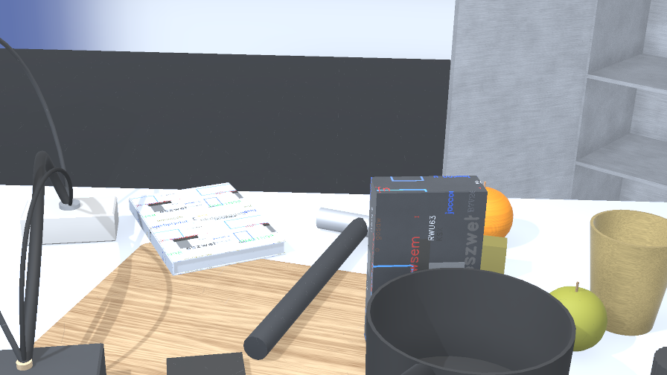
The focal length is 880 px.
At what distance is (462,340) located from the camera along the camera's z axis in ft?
2.692

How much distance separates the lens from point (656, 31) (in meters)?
2.035

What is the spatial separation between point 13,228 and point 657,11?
1.549 m

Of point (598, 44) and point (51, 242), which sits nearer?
point (51, 242)

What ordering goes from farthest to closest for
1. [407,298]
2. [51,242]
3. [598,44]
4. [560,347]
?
[598,44] → [51,242] → [407,298] → [560,347]

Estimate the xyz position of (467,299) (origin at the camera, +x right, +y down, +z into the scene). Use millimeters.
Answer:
(123, 103, 805)

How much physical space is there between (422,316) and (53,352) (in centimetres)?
32.8

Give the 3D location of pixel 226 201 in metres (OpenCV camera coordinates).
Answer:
(-0.137, 0.018, 1.125)

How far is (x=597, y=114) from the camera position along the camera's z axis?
6.471ft

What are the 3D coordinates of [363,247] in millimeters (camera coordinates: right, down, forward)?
(36, 72, 1053)

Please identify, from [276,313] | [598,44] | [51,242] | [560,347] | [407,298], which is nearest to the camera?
[560,347]

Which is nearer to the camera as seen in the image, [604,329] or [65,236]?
[604,329]

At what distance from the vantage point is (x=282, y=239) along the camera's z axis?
1.023 meters

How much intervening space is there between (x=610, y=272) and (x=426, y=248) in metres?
0.200

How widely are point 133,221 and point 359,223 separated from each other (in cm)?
28.9

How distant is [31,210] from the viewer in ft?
2.409

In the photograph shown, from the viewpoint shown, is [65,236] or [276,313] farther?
[65,236]

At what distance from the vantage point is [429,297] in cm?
80.2

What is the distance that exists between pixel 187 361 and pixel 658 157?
1.492m

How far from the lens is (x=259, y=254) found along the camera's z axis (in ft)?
3.325

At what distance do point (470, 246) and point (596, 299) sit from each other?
144 mm

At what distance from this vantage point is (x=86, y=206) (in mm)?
1052

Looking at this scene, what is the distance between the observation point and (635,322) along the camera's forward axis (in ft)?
2.860
